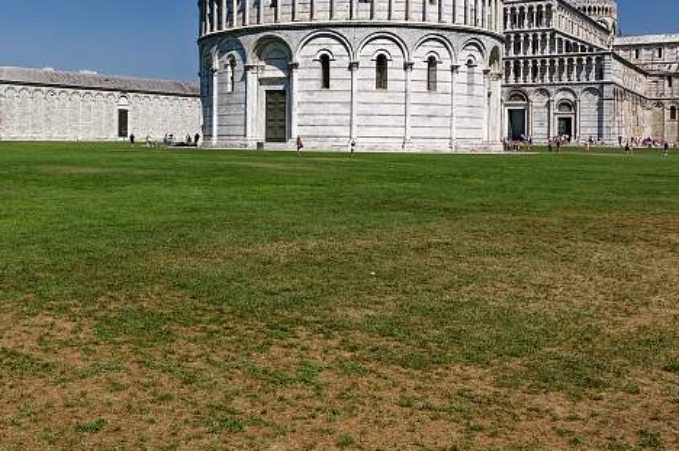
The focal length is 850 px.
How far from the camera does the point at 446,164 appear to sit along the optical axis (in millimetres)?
37041

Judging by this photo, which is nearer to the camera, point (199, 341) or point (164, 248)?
point (199, 341)

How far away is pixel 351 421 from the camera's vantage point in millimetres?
6173

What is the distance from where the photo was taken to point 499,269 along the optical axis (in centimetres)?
1166

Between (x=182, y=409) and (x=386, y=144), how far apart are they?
1971 inches

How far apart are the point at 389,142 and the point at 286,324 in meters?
47.8

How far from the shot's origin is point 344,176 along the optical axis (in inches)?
1079

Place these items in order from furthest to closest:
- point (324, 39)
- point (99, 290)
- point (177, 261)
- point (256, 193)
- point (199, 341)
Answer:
point (324, 39)
point (256, 193)
point (177, 261)
point (99, 290)
point (199, 341)

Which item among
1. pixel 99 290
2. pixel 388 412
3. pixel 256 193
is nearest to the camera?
pixel 388 412

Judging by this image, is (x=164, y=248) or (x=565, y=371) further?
(x=164, y=248)

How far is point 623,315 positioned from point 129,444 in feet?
19.3

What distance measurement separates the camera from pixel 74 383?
6.46 m

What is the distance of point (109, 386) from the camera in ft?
21.2

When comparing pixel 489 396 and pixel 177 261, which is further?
pixel 177 261

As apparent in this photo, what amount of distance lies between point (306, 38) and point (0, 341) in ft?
162

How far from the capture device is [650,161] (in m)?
48.3

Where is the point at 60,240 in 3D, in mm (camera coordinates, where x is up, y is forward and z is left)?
(-233, 12258, 4158)

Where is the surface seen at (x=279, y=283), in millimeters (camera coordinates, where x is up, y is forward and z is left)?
(-678, 10165, 733)

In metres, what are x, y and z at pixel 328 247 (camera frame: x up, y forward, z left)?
(-0.31, 12.80, 0.19)

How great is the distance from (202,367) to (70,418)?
1380mm

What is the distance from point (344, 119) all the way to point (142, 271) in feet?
150

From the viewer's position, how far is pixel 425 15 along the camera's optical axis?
55.5 m

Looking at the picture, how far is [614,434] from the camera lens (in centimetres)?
630
